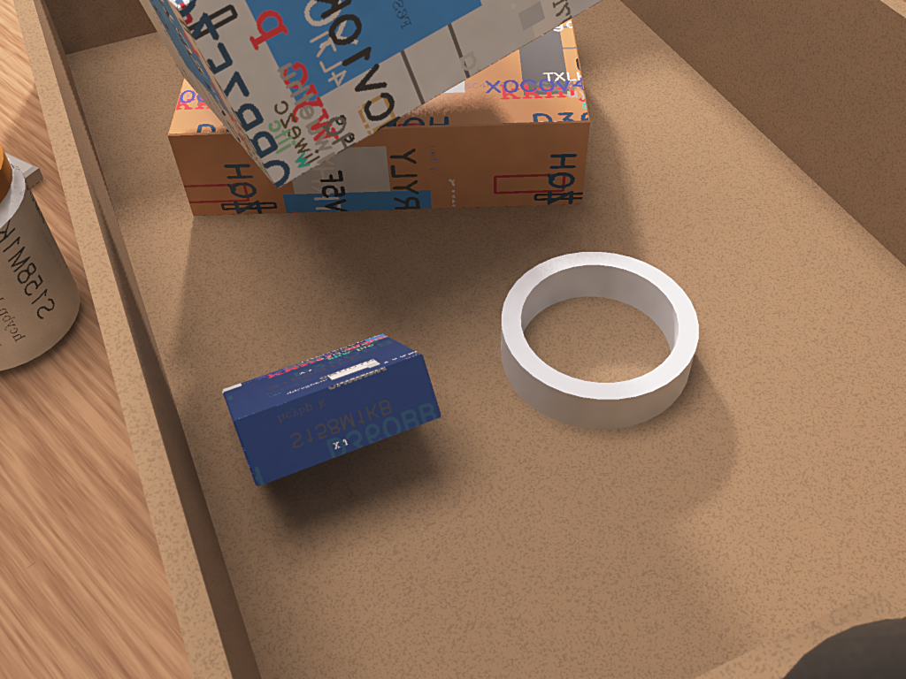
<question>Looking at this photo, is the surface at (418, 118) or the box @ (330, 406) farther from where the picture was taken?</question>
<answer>The surface at (418, 118).</answer>
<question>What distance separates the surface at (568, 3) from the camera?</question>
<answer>39.9 cm.</answer>
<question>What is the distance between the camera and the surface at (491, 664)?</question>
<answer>37.4 cm.</answer>
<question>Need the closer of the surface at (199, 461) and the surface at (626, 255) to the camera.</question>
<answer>The surface at (199, 461).</answer>
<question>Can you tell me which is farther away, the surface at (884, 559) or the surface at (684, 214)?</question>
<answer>The surface at (684, 214).</answer>
